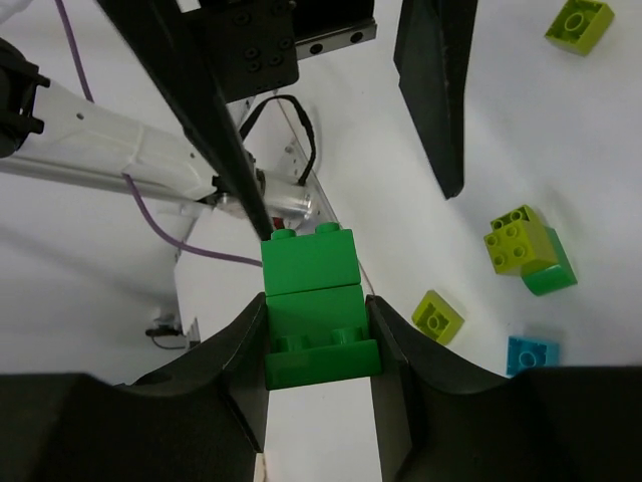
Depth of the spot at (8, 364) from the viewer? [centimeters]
129.1 centimeters.
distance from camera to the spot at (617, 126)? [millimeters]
288 millimeters.
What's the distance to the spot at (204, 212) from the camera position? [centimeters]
98.6 centimeters.
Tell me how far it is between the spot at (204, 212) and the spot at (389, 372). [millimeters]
956 millimeters.
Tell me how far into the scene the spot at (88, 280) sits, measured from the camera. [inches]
45.5 inches.
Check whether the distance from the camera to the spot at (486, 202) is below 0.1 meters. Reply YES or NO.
NO.
